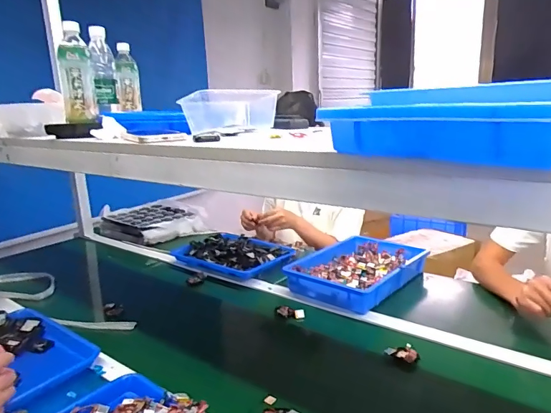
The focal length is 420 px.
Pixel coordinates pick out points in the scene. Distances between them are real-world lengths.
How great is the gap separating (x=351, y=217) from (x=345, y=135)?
1.026 meters

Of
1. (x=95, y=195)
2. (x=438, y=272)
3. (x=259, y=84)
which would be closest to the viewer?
(x=95, y=195)

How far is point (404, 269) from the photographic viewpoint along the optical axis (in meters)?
1.020

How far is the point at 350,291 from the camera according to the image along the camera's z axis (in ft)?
3.015

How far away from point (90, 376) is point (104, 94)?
0.549 m

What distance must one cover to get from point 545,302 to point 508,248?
286mm

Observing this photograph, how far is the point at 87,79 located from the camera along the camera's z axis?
0.813 metres

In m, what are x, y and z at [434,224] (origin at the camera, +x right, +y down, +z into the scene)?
(1.066, 0.118, 2.786)

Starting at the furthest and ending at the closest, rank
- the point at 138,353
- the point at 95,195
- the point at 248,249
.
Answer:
the point at 95,195
the point at 248,249
the point at 138,353

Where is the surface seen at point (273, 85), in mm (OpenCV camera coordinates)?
(-15, -829, 2853)

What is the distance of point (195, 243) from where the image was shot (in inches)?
51.01

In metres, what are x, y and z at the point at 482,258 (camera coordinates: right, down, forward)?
(0.527, 0.132, 1.058)

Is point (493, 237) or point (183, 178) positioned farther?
point (493, 237)

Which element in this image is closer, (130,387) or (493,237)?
(130,387)

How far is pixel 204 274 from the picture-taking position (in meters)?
1.125

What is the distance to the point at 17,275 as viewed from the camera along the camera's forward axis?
3.735ft

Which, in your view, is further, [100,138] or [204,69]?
[204,69]

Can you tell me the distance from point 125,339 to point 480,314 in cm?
77.4

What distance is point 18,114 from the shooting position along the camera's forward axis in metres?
0.792

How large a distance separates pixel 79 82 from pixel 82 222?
2.870 feet

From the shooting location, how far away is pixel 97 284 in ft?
5.304

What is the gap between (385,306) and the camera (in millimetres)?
1012

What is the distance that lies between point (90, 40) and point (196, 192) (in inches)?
70.85
